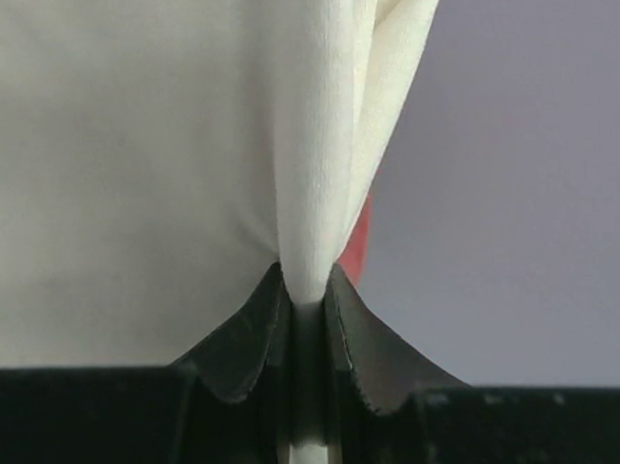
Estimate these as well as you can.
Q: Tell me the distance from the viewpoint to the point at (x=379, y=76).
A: ~13.9 centimeters.
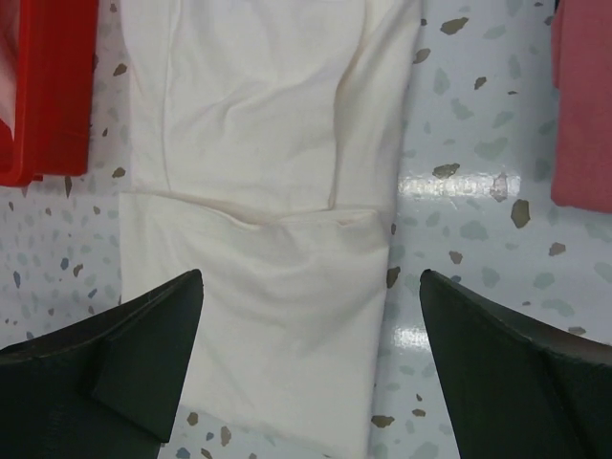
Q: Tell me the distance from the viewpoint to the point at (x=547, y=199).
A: ~26.0 centimeters.
